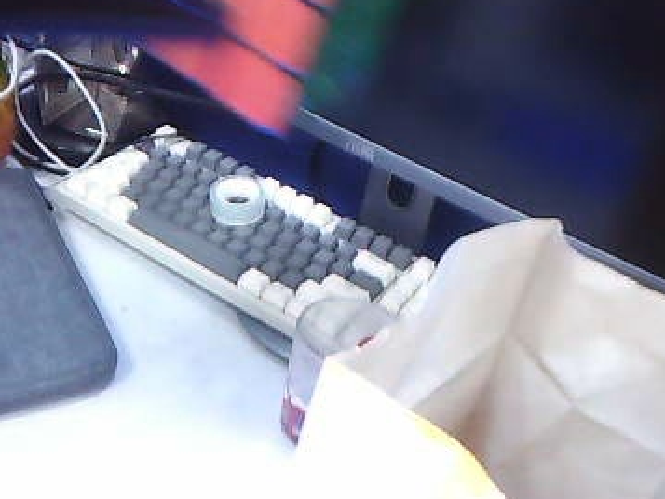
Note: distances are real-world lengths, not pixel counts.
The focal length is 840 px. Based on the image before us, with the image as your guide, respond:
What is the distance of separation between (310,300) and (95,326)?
162 mm

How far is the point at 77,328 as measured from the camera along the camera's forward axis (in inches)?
24.75

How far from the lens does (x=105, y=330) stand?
0.638 meters

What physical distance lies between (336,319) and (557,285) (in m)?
0.302

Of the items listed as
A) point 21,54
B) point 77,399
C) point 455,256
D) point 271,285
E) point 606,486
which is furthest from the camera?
point 21,54

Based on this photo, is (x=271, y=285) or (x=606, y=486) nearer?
(x=606, y=486)

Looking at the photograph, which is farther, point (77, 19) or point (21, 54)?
point (21, 54)

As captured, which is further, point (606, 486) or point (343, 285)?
point (343, 285)

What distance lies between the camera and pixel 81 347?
24.16 inches

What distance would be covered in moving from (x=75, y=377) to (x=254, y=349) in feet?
0.465

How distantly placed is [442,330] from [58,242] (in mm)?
471

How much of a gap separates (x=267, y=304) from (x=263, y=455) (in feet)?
0.426

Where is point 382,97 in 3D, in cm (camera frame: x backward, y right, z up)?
(-59.4, 3.5, 10.6)

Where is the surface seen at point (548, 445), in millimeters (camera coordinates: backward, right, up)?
(-363, 94, -86)

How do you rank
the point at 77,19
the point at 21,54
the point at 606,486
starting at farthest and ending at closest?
the point at 21,54 > the point at 606,486 > the point at 77,19

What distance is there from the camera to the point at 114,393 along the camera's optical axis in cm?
61.5

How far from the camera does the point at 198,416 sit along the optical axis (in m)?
0.612

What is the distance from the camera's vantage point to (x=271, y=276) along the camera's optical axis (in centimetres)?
69.8

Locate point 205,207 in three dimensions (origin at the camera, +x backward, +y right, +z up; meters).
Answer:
(-0.754, -0.110, 0.037)

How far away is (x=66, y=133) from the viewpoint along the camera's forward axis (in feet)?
2.701

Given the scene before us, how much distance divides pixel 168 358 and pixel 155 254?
0.110 m

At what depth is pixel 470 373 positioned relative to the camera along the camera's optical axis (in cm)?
34.9

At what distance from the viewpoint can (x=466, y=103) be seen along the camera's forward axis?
560 mm
